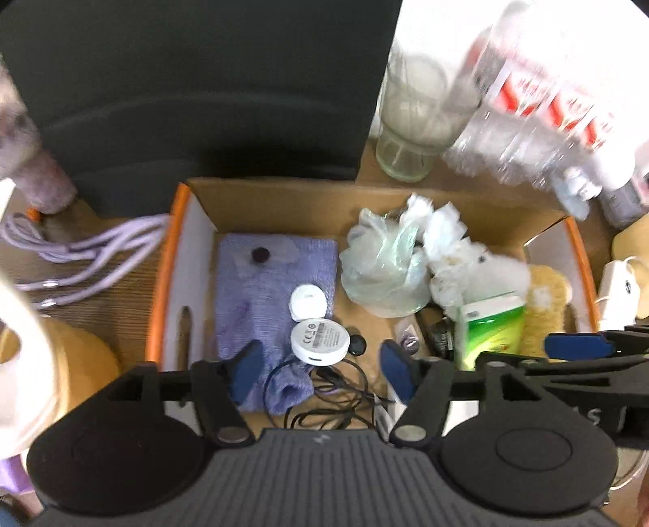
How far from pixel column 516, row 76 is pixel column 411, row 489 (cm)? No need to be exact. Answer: 27 cm
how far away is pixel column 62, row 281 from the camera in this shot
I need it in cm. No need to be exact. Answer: It's 21 cm away.
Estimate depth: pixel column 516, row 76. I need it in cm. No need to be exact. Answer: About 17 cm from the camera.
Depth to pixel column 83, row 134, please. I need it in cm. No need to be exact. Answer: It's roughly 15 cm from the lens.
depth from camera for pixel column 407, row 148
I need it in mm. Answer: Depth: 249 mm.
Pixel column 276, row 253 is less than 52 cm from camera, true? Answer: yes
